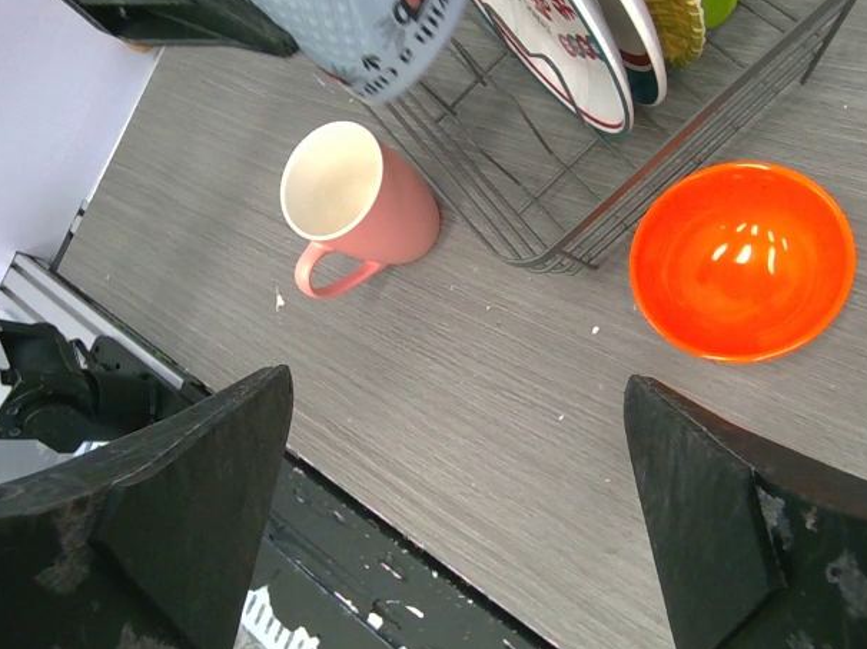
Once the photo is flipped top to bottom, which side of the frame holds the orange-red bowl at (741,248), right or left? Right.
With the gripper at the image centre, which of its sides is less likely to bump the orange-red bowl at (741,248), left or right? Left.
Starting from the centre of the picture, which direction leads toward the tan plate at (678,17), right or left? Right.
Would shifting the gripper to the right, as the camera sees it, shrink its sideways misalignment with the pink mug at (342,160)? No.
